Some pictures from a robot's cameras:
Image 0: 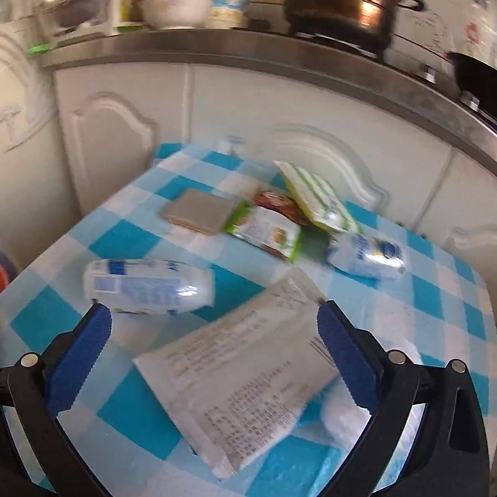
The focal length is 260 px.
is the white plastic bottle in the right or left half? Left.
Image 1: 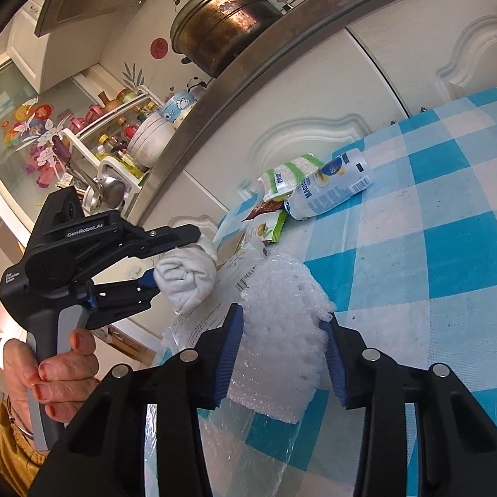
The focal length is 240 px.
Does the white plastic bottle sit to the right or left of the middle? Right.
